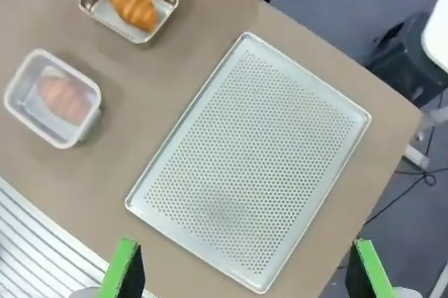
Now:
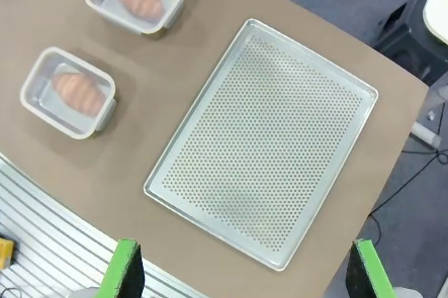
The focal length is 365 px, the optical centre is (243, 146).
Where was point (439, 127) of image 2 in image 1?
[427, 148]
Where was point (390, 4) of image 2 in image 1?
[387, 21]
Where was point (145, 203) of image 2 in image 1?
[125, 217]
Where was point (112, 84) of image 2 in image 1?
[98, 92]
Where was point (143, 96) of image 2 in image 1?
[129, 107]
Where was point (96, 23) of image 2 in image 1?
[86, 27]
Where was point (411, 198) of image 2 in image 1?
[396, 218]
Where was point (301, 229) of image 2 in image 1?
[285, 253]
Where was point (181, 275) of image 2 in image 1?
[160, 292]
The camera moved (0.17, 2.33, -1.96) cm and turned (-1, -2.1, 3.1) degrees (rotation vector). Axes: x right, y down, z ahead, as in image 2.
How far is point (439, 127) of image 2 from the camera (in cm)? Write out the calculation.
In image 1: (427, 148)
Lens distortion: too large to triangulate
Depth by eye: about 161.6 cm
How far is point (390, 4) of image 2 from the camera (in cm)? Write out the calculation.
In image 1: (387, 21)
Lens distortion: too large to triangulate
Depth by eye: about 170.7 cm
